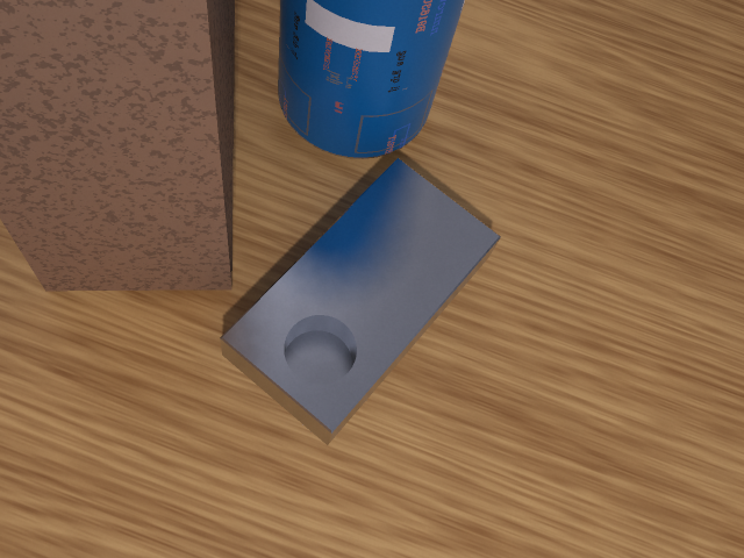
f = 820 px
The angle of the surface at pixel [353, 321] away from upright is 89°.
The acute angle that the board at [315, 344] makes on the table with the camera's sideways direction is 51°.
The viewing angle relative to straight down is 24°.
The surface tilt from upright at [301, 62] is 0°.
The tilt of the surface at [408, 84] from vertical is 0°.
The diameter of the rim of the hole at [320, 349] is 0.02 m.
